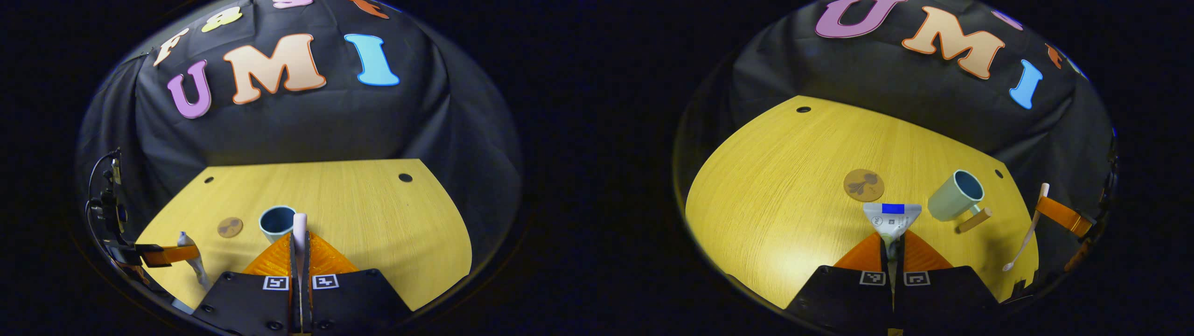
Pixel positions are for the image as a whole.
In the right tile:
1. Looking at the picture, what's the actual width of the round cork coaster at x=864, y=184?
Around 3.2 inches
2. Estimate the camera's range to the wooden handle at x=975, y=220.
Around 8.8 inches
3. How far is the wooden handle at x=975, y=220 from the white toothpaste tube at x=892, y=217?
Around 7.1 inches
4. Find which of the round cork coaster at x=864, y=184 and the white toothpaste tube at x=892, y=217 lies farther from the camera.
The round cork coaster
